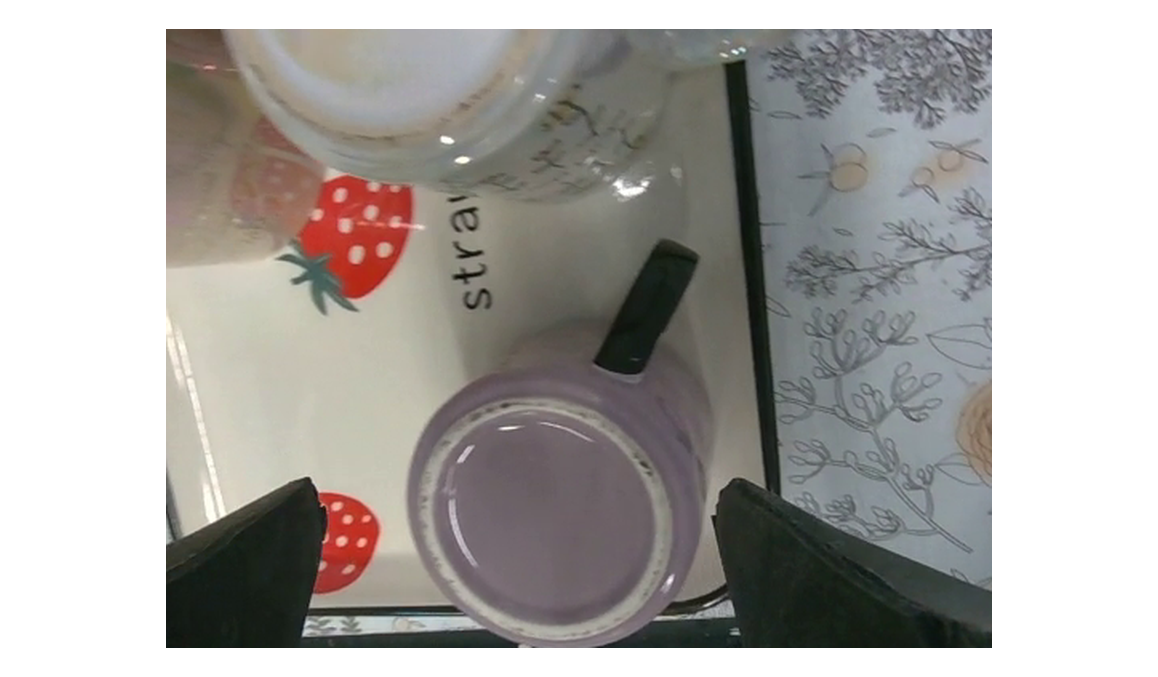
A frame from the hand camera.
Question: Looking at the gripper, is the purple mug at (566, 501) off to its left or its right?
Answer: Right

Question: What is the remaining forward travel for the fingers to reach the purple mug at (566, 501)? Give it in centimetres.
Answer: Approx. 1.9 cm

